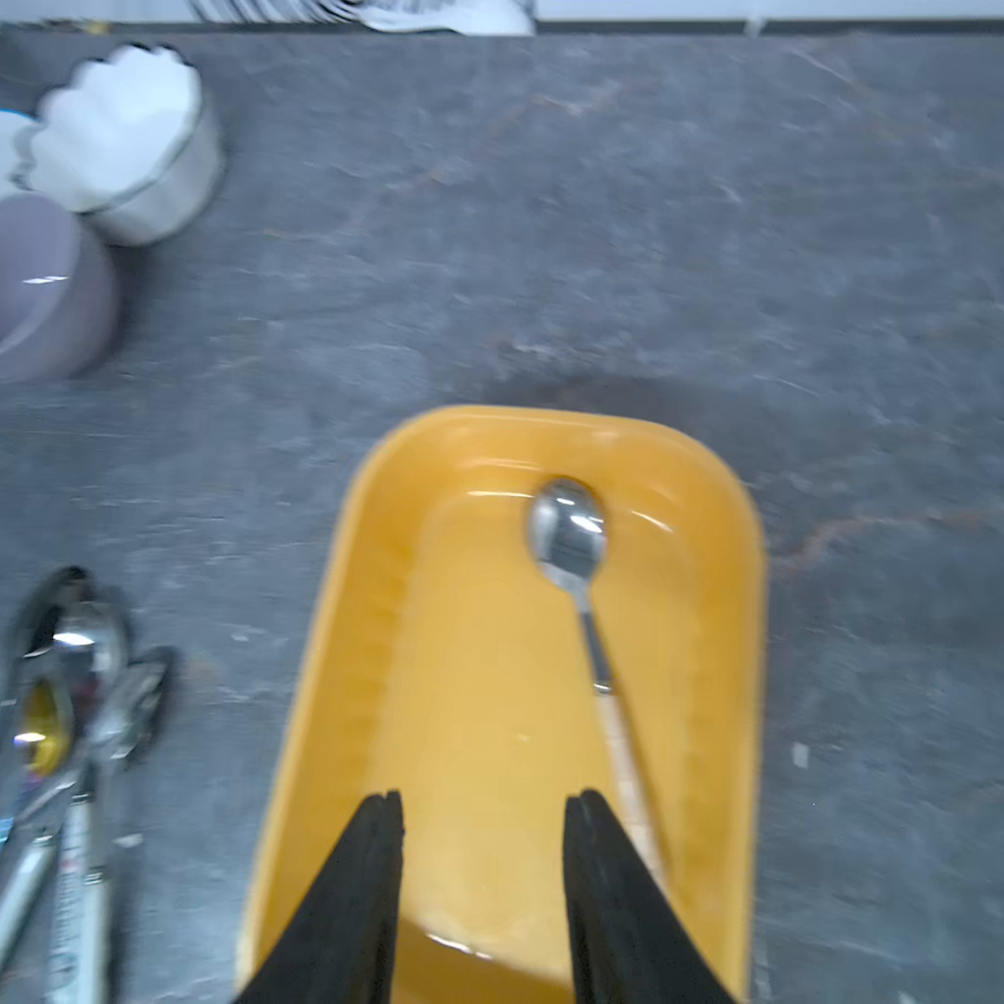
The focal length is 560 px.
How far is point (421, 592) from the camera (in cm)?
28.4
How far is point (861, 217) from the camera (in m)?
0.302
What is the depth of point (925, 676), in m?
0.237
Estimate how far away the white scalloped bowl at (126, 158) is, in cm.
42.5
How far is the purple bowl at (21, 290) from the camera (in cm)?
35.1
